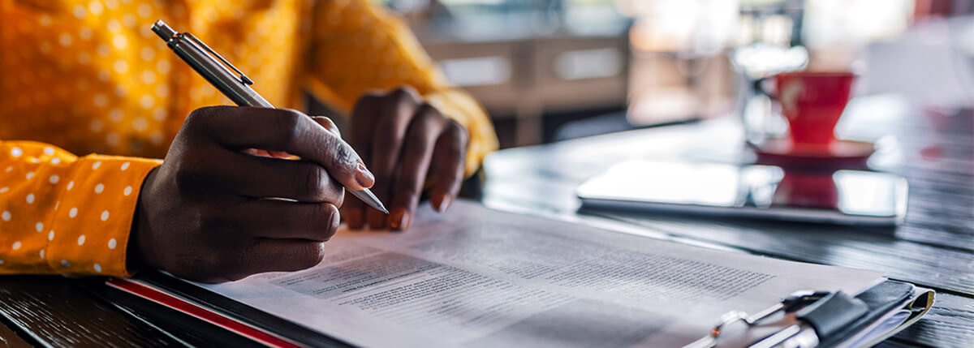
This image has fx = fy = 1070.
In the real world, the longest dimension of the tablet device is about 22.1 cm.
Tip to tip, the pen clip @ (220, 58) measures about 4.0 cm.
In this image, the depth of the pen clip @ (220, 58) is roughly 48.6 cm.
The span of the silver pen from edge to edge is 1.2 cm.
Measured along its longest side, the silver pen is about 13.6 cm.
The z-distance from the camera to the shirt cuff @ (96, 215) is 53.3 cm.
